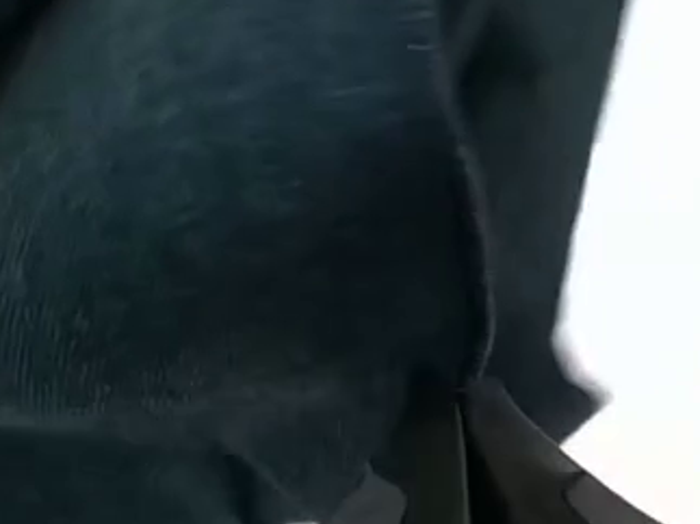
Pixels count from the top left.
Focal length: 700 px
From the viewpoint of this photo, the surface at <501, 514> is seven centimetres away.
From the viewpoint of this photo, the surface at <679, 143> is sixteen centimetres away.
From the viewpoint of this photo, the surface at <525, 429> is eight centimetres away.
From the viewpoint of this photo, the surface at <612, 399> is sixteen centimetres away.
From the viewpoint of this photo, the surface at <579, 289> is sixteen centimetres away.
